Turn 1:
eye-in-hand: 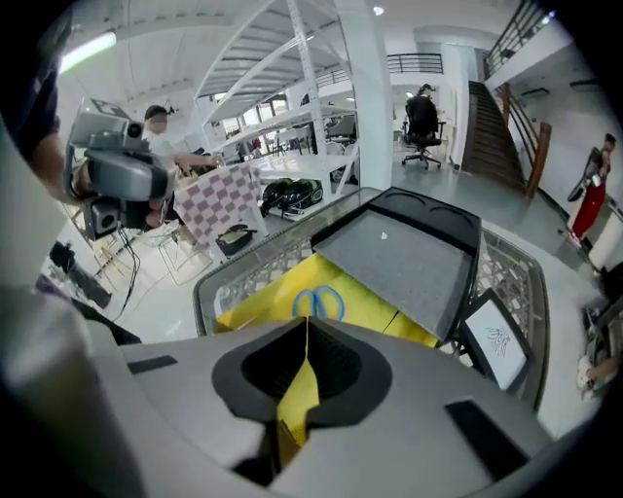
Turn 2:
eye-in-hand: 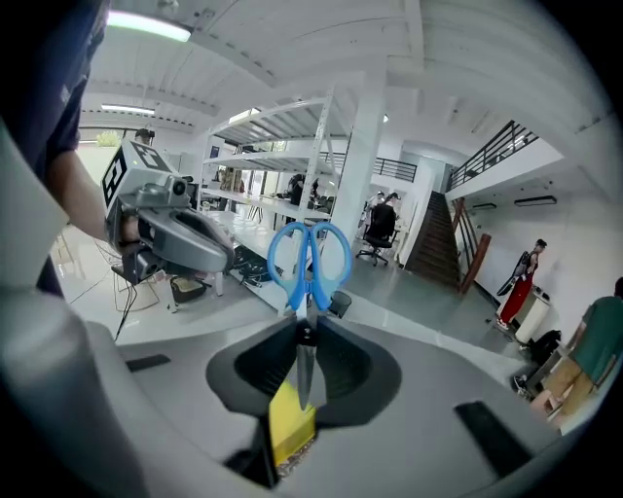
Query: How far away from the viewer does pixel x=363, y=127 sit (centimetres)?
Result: 108.2 centimetres.
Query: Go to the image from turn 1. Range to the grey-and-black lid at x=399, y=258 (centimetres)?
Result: 17.5 centimetres.
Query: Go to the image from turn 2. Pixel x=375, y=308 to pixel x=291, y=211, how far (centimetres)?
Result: 128.0 centimetres.
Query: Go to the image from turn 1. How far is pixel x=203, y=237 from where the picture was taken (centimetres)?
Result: 101.0 centimetres.
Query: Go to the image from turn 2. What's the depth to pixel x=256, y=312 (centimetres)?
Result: 132.5 centimetres.
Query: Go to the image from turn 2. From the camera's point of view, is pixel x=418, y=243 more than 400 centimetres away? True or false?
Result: False.
